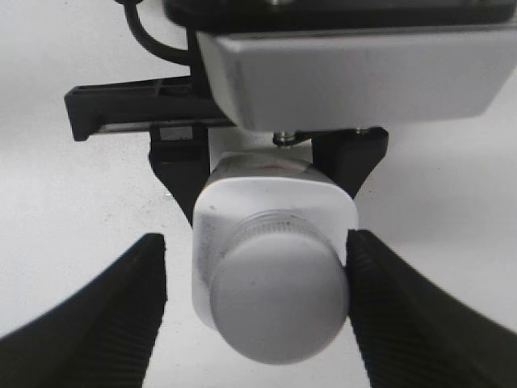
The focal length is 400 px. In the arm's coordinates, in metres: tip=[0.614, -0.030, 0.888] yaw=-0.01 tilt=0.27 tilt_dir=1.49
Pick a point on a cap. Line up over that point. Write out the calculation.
Cap: at (278, 302)
Where the gripper would land: (256, 262)
Offset right in the image ≈ 0.005 m
Offset up in the image ≈ -0.005 m
Image right, in the arm's axes = (cos(yaw), sin(yaw)) = (cos(-0.01), sin(-0.01)) = (1.000, -0.010)
Image up, in the arm's axes = (-sin(yaw), cos(yaw)) = (0.010, 1.000)
Move = offset right · image right + offset up · image up = 0.005 · (1.000, -0.010) + (-0.005) · (0.010, 1.000) = (0.005, -0.005) m
Goal = tip + move = (0.614, -0.030) + (0.005, -0.005) = (0.619, -0.035) m
Length of the move = √(0.005² + (-0.005)²) = 0.007 m
Lined up to begin with (within 0.02 m)? 0.007 < 0.02, so yes
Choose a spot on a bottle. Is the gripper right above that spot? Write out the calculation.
Bottle: at (275, 202)
Where the gripper would land: (256, 262)
Offset right in the image ≈ 0.007 m
Offset up in the image ≈ 0.017 m
Image right, in the arm's axes = (cos(yaw), sin(yaw)) = (cos(-0.01), sin(-0.01)) = (1.000, -0.010)
Image up, in the arm's axes = (-sin(yaw), cos(yaw)) = (0.010, 1.000)
Move = offset right · image right + offset up · image up = 0.007 · (1.000, -0.010) + 0.017 · (0.010, 1.000) = (0.007, 0.017) m
Goal = tip + move = (0.614, -0.030) + (0.007, 0.017) = (0.621, -0.013) m
Length of the move = √(0.007² + 0.017²) = 0.018 m
Lined up (within 0.02 m)? 0.018 < 0.02, so yes
